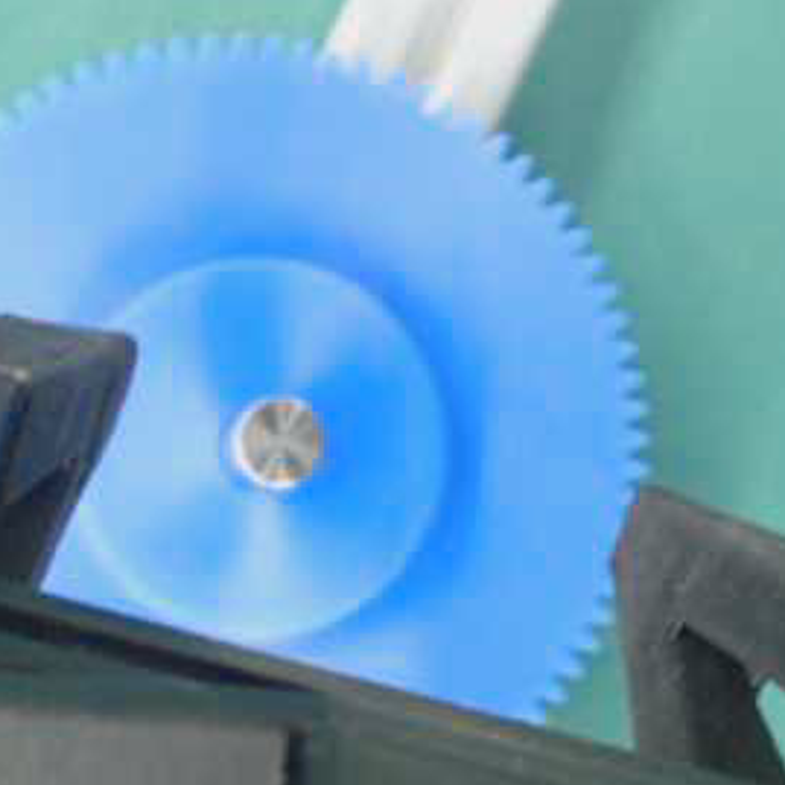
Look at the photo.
Quick check: width of the shaft? In meters, please. Just the number.
0.013

i need the depth for the gear
In meters, please. Just the number.
0.265

what depth is the shaft at
In meters, please. Just the number.
0.257

